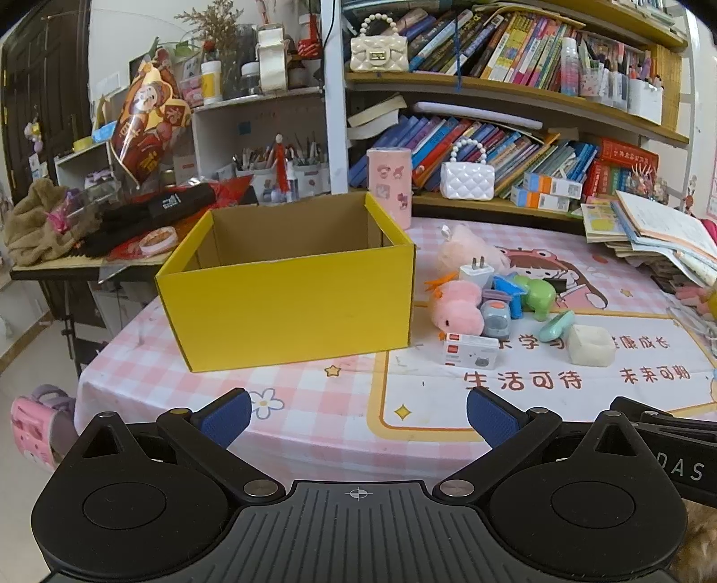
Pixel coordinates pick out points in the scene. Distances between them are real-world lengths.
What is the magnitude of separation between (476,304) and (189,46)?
1.123m

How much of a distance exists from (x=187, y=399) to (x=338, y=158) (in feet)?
1.935

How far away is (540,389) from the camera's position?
294 mm

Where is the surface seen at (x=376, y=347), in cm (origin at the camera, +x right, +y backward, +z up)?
(1.6, -34.8, -4.0)

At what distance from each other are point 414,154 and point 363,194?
14.01 inches

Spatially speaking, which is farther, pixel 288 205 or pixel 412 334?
pixel 288 205

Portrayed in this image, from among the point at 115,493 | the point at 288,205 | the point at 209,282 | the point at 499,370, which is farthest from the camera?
the point at 288,205

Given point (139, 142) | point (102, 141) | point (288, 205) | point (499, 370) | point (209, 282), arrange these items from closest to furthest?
point (209, 282) < point (499, 370) < point (288, 205) < point (139, 142) < point (102, 141)

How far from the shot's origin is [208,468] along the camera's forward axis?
65mm

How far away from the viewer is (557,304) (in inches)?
16.50

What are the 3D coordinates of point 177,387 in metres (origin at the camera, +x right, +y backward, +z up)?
(-0.190, -0.304, -0.082)

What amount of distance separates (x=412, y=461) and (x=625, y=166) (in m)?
0.929

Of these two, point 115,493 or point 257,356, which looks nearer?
point 115,493

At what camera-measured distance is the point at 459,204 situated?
709 millimetres

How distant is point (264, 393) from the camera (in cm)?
30.3

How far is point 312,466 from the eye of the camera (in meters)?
0.267

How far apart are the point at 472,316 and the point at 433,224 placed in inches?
15.82

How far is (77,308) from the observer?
1.463m

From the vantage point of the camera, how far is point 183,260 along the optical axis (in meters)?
0.322

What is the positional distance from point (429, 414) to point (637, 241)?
51.8 cm

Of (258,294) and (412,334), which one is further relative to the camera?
(412,334)

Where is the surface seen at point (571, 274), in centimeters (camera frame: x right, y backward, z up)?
(36.6, -49.7, 6.0)

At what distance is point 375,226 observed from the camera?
1.394 ft
